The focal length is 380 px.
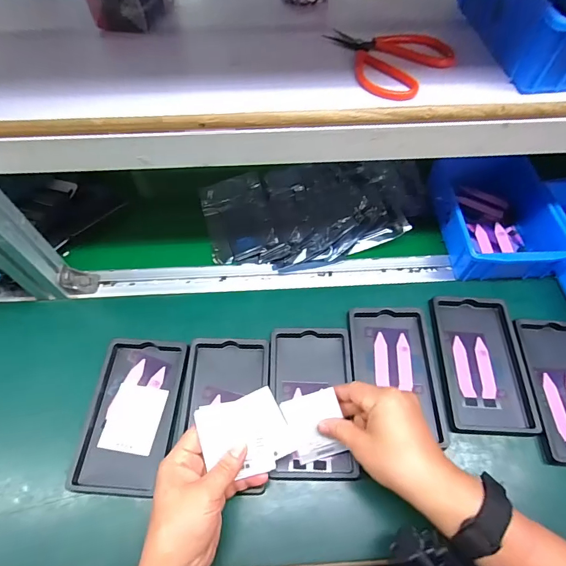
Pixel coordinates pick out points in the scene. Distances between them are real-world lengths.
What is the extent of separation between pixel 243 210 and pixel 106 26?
25.5 centimetres

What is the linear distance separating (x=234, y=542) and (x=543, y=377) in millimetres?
382

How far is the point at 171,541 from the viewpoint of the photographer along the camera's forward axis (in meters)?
0.283

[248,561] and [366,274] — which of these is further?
[366,274]

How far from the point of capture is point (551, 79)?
0.331 metres

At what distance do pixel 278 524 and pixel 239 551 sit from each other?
42 mm

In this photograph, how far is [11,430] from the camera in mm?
410

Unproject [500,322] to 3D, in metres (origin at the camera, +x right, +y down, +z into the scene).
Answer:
(0.269, 0.049, 0.469)

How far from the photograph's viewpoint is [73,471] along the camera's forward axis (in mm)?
379

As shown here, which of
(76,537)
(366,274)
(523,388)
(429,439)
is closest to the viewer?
(429,439)

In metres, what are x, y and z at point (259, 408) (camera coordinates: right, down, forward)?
(-0.022, 0.114, 0.346)

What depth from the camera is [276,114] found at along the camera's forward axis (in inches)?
13.09

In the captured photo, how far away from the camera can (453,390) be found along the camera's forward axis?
1.387 feet

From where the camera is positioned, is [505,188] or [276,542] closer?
[276,542]

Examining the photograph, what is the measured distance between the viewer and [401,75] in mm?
346

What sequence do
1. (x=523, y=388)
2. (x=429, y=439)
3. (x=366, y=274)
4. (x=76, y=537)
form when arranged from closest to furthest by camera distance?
(x=429, y=439) < (x=76, y=537) < (x=523, y=388) < (x=366, y=274)

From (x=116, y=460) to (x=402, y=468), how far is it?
284mm

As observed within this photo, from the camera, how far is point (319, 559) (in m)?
0.361

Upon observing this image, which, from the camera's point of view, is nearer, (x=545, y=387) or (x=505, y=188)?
(x=545, y=387)

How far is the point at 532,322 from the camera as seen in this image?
47.3 centimetres

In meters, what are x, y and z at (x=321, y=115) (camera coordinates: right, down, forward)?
(0.034, -0.147, 0.334)

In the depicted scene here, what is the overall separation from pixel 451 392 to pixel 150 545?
32.6 cm

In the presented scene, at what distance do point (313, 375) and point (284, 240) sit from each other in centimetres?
18.3
